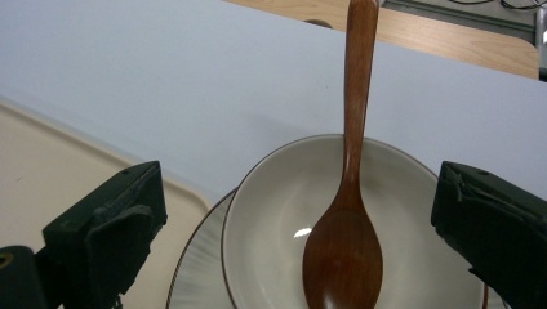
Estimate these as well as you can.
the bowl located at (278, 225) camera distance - 6.8 in
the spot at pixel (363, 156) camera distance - 6.2 in
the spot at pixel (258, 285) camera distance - 5.9 in
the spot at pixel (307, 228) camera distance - 7.0 in
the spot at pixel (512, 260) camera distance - 2.6 in
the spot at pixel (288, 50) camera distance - 12.0 in
